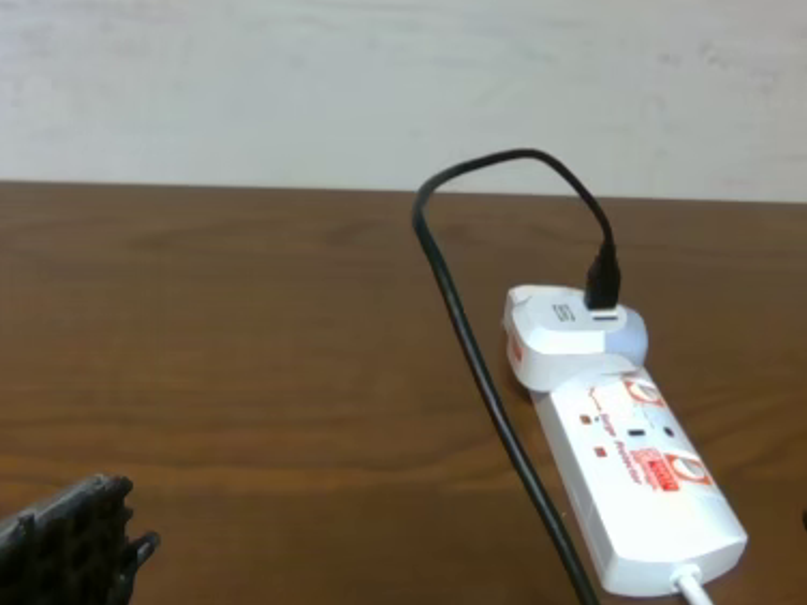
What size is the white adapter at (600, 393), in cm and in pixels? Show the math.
True size ~ 15.3 cm
Edges: (554, 288), (682, 576)
Size in the image = sqrt((682 - 554)**2 + (576 - 288)**2) = 315 px
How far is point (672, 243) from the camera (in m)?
0.575
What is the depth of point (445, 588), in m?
0.277
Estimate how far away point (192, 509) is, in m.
0.301
